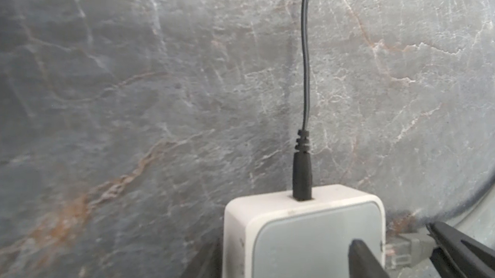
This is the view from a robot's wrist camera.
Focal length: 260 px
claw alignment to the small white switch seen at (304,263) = right: 1.0 centimeters, down: 0.1 centimeters
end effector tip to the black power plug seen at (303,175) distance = 3.1 centimeters
